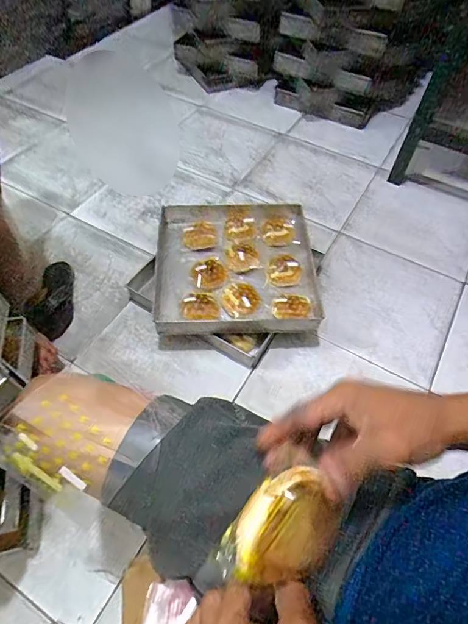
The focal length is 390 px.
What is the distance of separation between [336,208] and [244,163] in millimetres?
440

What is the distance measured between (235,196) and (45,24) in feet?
5.851

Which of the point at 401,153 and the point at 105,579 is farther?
the point at 401,153

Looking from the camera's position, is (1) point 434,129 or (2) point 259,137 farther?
(2) point 259,137

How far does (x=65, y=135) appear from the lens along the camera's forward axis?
1.882 m

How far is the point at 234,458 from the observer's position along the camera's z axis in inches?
14.90

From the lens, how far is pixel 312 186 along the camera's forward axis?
1.499m

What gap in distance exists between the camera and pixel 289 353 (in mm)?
1044

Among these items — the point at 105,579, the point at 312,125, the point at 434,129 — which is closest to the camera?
the point at 105,579

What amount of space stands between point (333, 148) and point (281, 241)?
768 millimetres

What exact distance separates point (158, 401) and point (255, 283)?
0.702 meters

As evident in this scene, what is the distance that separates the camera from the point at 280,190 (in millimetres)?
1477

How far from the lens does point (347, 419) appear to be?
31.4 cm

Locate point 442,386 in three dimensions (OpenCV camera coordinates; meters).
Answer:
(0.545, 0.195, 1.022)

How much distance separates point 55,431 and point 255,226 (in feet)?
2.976

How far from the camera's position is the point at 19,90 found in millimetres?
2286

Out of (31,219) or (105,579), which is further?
(31,219)

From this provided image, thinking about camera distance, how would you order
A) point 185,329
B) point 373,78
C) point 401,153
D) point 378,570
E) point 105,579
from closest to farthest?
point 378,570 < point 105,579 < point 185,329 < point 401,153 < point 373,78

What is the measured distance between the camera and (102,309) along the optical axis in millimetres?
1158

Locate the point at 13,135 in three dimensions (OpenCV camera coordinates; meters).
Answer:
(-0.991, -0.792, 1.756)

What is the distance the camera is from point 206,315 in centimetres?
98.6

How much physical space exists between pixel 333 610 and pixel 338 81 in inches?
72.23

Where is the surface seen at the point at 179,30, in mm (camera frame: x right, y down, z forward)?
(-295, -1519, 2113)
